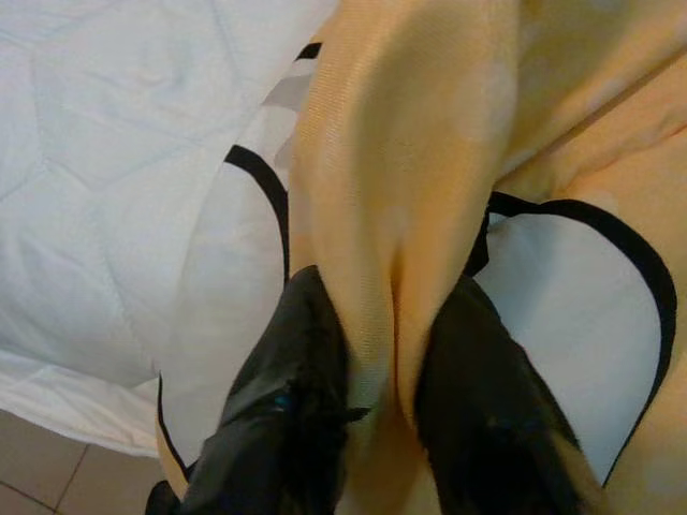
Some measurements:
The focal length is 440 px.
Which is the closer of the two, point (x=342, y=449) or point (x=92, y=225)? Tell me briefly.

Point (x=342, y=449).

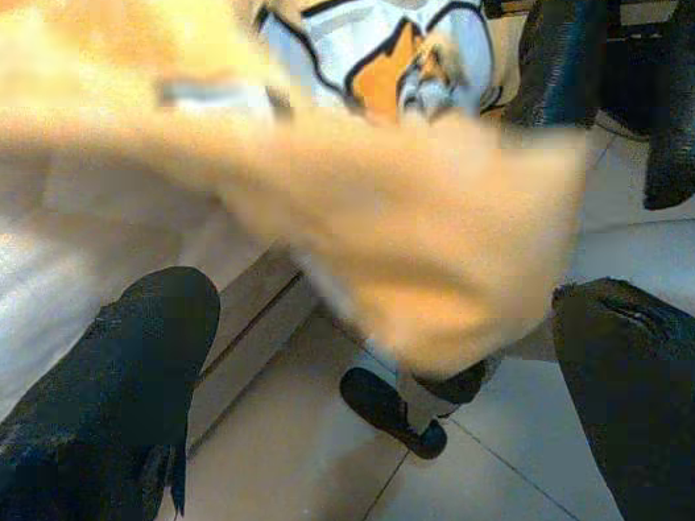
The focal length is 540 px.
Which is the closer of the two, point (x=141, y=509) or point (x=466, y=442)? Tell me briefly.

Point (x=141, y=509).

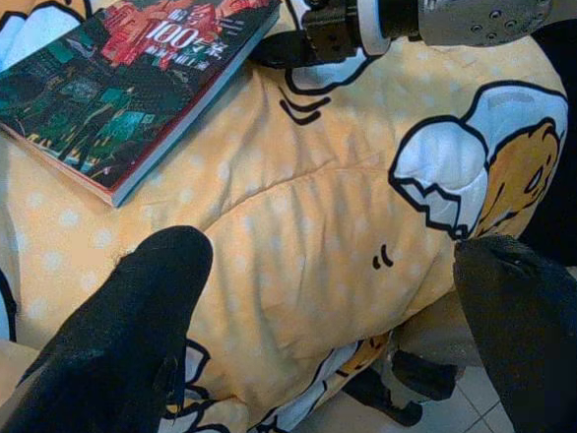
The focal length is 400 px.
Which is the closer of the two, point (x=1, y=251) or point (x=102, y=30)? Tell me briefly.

Point (x=1, y=251).

